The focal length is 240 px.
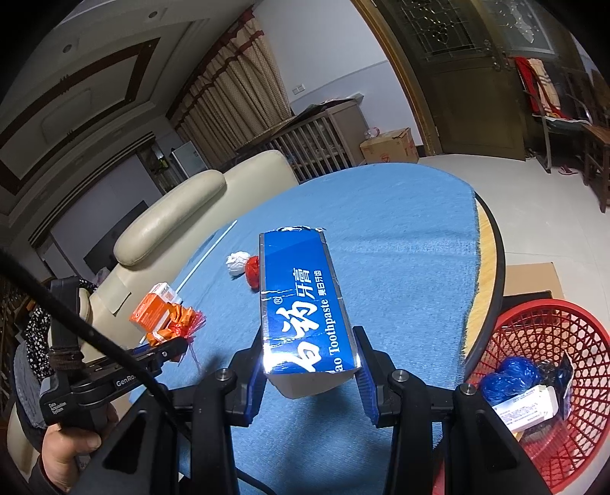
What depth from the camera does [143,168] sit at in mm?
3424

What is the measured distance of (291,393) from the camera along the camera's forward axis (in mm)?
103

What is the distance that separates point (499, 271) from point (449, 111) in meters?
2.391

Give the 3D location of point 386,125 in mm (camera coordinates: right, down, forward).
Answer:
(854, -1570, 2126)

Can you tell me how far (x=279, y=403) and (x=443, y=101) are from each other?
261.0 cm

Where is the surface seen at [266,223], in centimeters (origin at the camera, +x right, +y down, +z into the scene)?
(-12.3, -13.3, 67.3)

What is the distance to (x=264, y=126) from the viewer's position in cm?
289.3

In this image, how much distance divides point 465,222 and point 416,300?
0.160m

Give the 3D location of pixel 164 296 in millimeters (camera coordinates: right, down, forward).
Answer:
(-353, 70, 498)

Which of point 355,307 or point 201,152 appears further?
point 201,152

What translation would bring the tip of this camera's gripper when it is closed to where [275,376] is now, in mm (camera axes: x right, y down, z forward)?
(-14, 7, -43)

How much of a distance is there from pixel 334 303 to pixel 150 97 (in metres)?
4.860

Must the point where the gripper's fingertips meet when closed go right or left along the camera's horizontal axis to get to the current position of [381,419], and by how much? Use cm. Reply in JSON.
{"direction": "right", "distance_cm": 2.2}

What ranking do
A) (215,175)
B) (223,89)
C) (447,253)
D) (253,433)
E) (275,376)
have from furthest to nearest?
(223,89)
(215,175)
(447,253)
(253,433)
(275,376)

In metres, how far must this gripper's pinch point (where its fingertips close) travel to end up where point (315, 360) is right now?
0.041

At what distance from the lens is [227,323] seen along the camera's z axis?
37.5cm

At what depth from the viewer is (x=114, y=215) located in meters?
3.062

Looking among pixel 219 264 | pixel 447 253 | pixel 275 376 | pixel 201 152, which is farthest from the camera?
pixel 201 152

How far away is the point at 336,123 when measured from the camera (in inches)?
70.94

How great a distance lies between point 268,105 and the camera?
102.51 inches

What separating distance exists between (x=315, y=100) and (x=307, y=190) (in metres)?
2.371

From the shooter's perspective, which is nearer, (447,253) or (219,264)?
(447,253)

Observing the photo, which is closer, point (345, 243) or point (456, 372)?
point (456, 372)

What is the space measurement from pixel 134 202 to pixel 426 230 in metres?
4.748

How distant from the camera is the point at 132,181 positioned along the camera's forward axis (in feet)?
10.804

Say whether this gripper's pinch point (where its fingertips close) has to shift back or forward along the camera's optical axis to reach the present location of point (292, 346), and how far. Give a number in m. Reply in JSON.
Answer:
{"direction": "back", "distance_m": 0.038}

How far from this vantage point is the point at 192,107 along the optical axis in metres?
3.116
